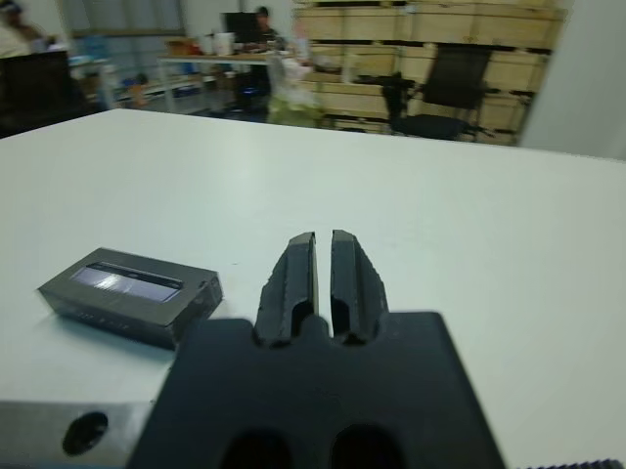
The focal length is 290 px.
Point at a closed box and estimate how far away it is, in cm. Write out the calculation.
Position in the image: (132, 296)
Edges: (49, 280), (211, 314)
Size in pixels = √((211 − 49)² + (314 − 280)²) = 166 px
Physical size ≈ 11.6 cm
Distance = focal length × physical size / size in pixels = 290 × 11.6 / 166 = 20.3 cm
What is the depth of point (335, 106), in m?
2.353
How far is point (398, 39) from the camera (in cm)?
226.0
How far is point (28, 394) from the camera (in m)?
0.159
